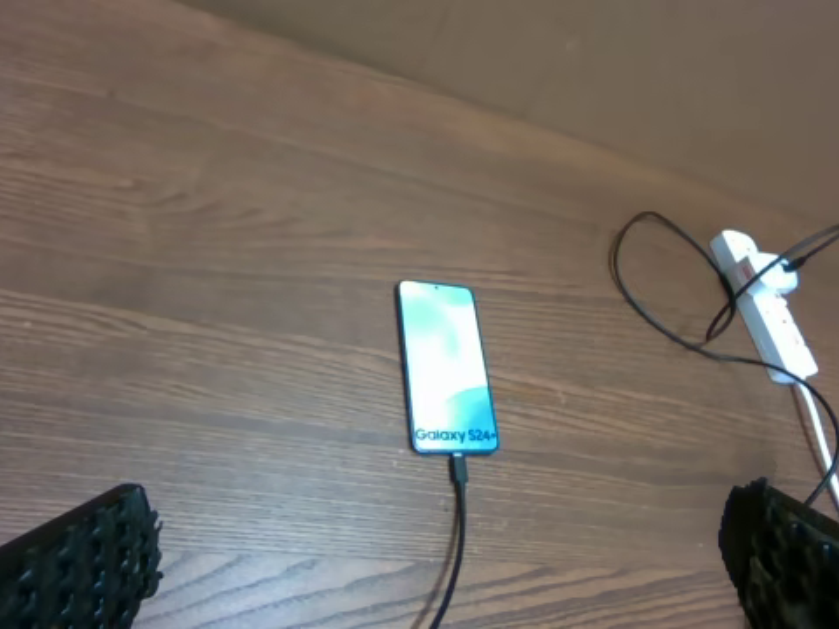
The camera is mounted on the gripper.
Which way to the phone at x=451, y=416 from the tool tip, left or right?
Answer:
right
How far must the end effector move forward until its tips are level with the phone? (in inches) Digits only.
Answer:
12.0
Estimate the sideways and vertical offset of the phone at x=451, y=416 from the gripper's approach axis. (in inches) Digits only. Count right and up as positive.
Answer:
(0.8, -8.0)
